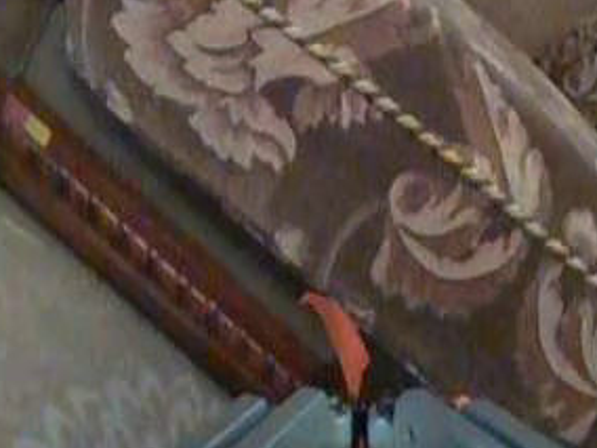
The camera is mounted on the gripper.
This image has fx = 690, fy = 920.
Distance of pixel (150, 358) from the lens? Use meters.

0.863 m

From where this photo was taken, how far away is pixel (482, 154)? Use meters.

0.641 m

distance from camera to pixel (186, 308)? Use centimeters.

80.4 cm

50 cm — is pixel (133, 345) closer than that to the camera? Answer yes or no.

no

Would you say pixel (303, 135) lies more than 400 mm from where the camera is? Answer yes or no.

yes

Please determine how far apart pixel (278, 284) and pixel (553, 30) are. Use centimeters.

81.4 cm

